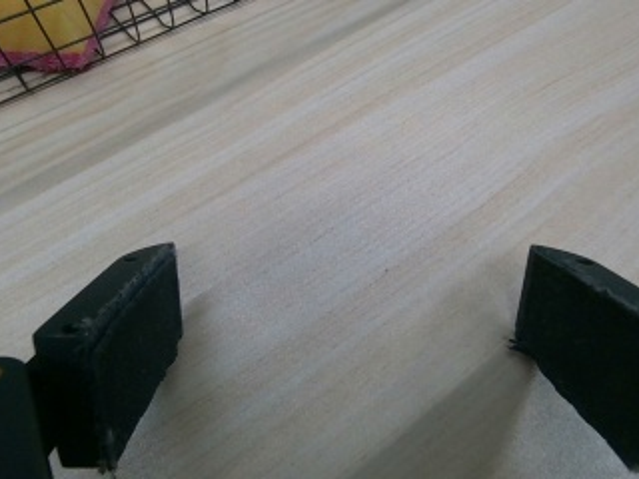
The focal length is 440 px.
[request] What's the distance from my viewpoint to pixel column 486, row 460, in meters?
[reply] 0.095 meters.
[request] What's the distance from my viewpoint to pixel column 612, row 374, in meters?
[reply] 0.070 meters.
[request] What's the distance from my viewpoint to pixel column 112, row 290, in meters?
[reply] 0.070 meters.
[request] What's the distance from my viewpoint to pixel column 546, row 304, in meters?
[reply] 0.084 meters.
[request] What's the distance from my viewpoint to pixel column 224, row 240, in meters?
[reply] 0.118 meters.
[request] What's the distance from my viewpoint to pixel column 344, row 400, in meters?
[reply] 0.100 meters.
